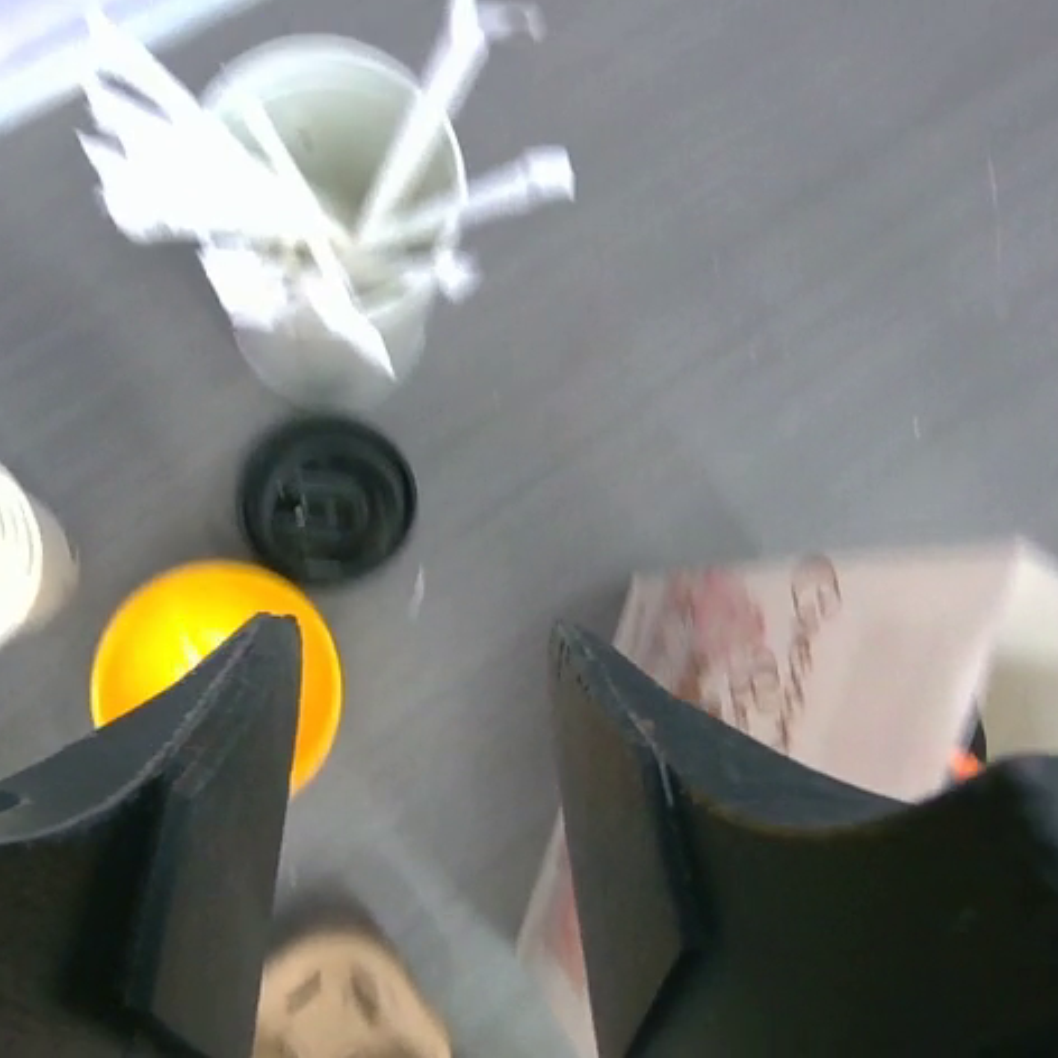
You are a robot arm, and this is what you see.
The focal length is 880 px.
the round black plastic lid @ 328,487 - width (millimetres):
84
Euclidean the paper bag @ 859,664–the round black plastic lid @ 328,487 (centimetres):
25
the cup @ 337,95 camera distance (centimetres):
36
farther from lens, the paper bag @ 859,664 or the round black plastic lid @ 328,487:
round black plastic lid
